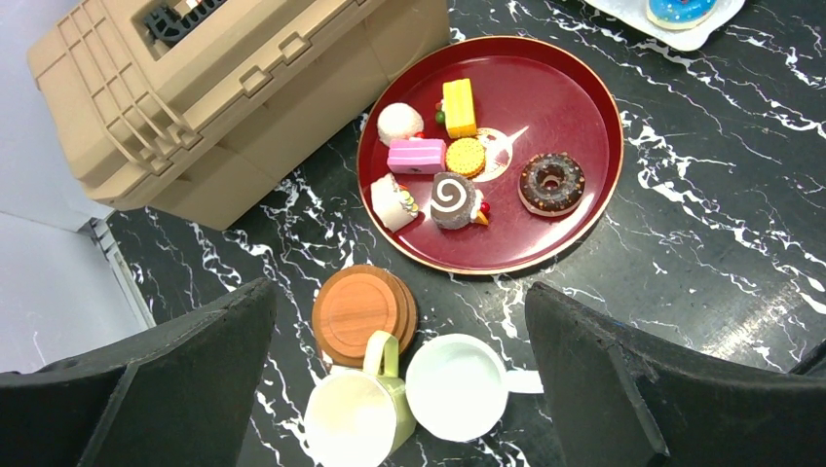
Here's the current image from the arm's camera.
### 0.076 m of clearance, enough for the pink cake slice @ [417, 155]? True or false?
True.

### Give me the range from the camera to the pink cake slice @ [417, 155].
Approx. 0.49 m.

### The pink cake slice @ [417, 155]: how long?
Approx. 0.07 m.

### Find the distance between the pale yellow mug @ [359, 422] and the camera.
Approx. 0.35 m.

